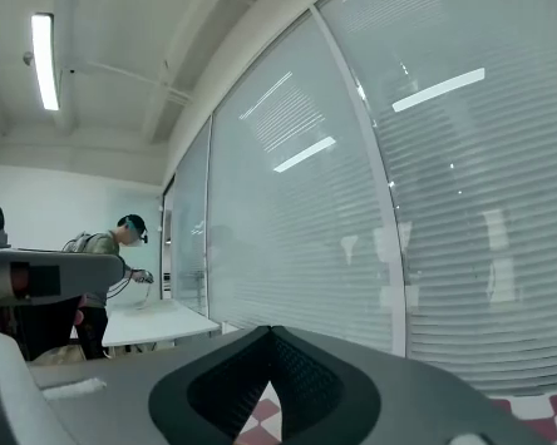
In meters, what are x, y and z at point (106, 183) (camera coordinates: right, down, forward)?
(-2.637, -0.647, 2.300)

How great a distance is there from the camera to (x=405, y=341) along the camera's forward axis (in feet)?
1.078

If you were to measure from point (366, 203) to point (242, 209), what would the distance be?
58.3 cm

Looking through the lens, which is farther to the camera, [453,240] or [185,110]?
[185,110]

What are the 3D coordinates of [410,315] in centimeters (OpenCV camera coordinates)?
(30.4, 20.7, 35.1)

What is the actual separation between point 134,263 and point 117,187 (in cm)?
121.5

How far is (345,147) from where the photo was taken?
527 millimetres

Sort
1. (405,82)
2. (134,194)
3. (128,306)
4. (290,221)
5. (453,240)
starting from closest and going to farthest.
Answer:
(453,240)
(405,82)
(290,221)
(128,306)
(134,194)

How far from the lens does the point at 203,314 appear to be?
1.106m

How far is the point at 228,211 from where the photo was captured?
38.71 inches

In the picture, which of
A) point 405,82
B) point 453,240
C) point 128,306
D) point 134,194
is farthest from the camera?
point 134,194

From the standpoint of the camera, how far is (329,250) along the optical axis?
536 millimetres

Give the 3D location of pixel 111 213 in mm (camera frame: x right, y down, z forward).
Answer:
(-2486, -174, 2280)

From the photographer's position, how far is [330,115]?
22.62 inches

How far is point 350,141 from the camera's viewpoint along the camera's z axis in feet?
1.693

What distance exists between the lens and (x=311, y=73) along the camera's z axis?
0.652m

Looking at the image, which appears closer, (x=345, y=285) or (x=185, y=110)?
(x=345, y=285)

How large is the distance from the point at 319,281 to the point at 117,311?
4.718 ft

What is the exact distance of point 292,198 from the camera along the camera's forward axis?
2.172ft

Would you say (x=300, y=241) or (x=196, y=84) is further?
(x=196, y=84)

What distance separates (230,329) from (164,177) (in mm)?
2825

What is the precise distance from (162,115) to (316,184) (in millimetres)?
3215

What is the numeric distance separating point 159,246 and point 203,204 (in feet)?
6.351
